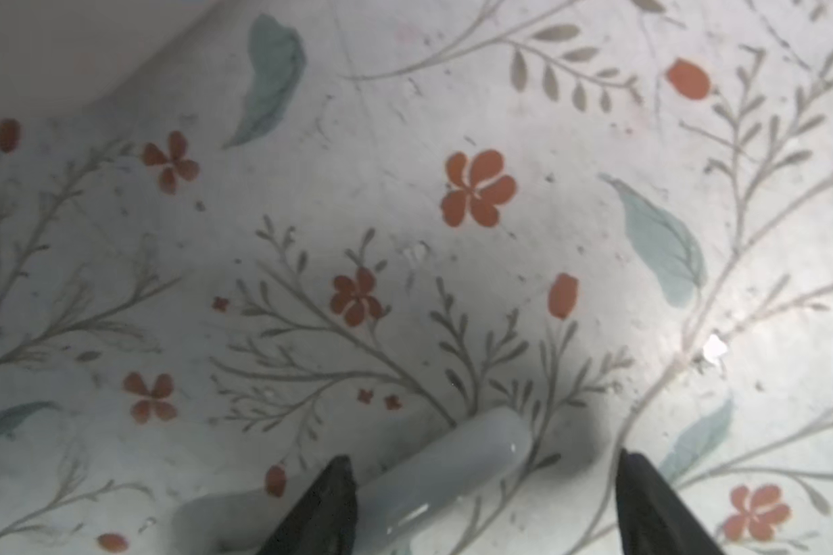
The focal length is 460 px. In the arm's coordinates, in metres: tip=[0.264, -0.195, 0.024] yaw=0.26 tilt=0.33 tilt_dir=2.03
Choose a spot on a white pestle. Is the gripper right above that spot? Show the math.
White pestle: pixel (446, 474)
Spot straight below the gripper: (485, 446)
Error right in the image ~ -0.009 m
Error up in the image ~ -0.007 m
Image right, in the arm's axes = (cos(yaw), sin(yaw)) = (cos(0.26), sin(0.26)) = (0.966, 0.257)
Image up, in the arm's axes = (-sin(yaw), cos(yaw)) = (-0.257, 0.966)
Move = error right * image right + error up * image up = -0.009 * (0.966, 0.257) + (-0.007) * (-0.257, 0.966) = (-0.007, -0.009) m
New position = tip + move = (0.264, -0.195) + (-0.007, -0.009) = (0.257, -0.204) m
Length of the move = sqrt((-0.007)**2 + (-0.009)**2) = 0.011 m
Lined up (within 0.02 m)? 0.011 < 0.02, so yes
